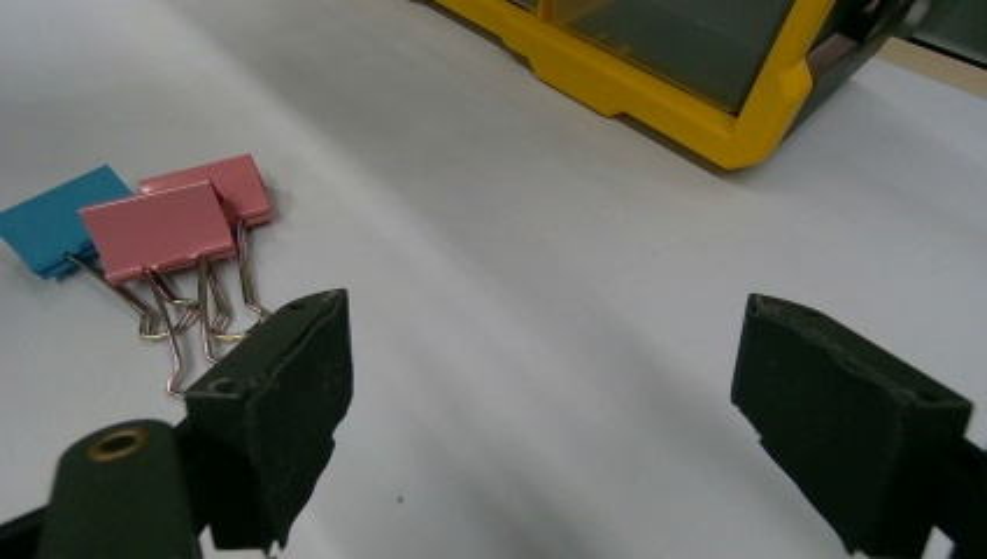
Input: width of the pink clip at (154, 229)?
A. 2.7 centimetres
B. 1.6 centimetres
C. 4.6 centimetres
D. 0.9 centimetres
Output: A
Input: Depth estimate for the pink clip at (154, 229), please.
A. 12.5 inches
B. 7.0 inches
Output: B
